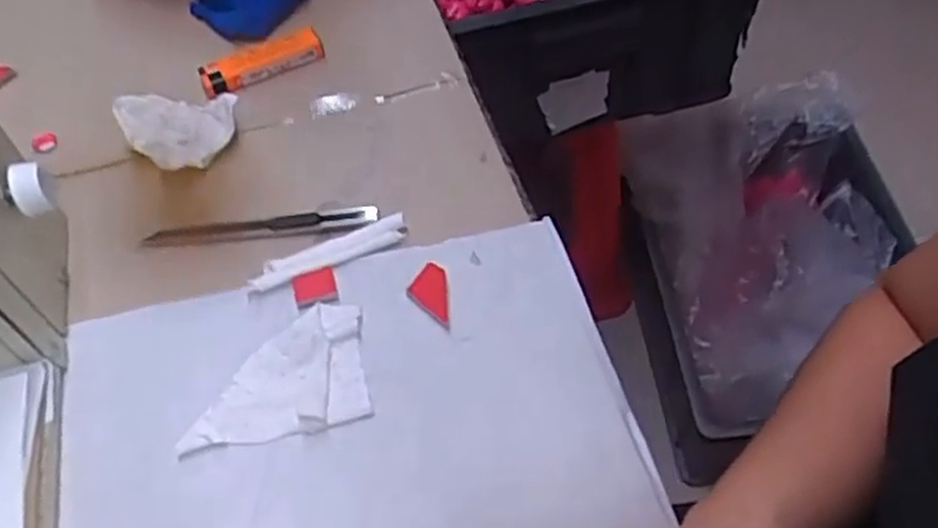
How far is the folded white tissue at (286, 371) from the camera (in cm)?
39.4
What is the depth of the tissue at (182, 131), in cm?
48.3
